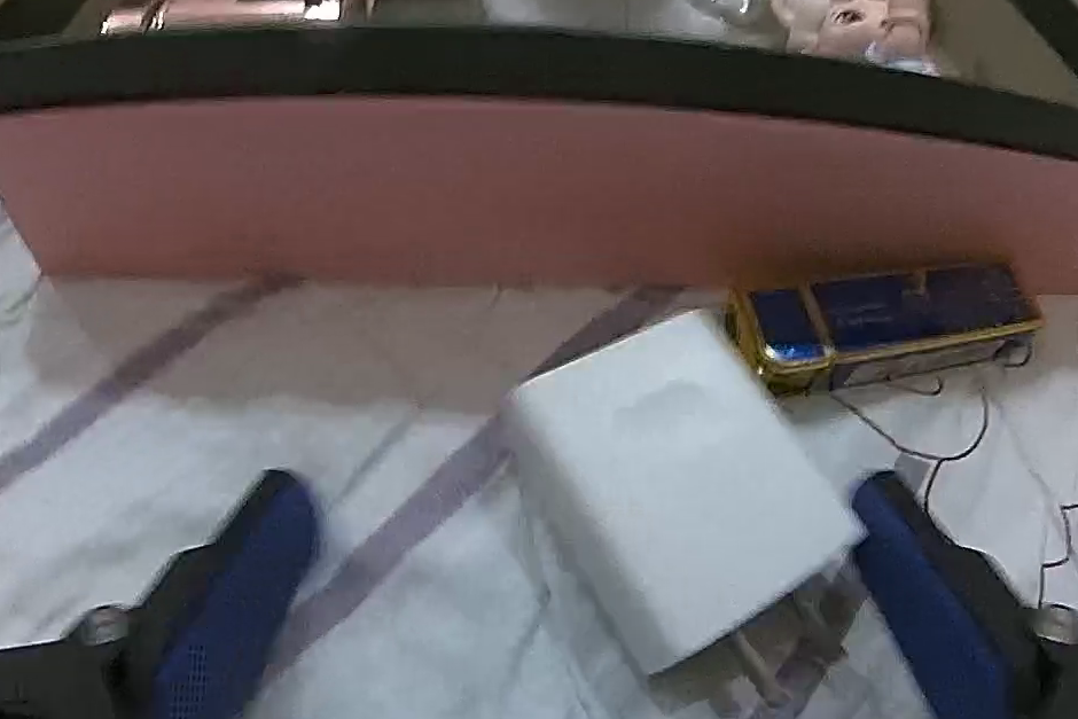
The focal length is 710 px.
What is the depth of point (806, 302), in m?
0.136
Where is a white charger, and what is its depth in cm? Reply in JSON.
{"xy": [671, 476], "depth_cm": 10.2}
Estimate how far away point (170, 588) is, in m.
0.073
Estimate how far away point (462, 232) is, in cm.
13.1
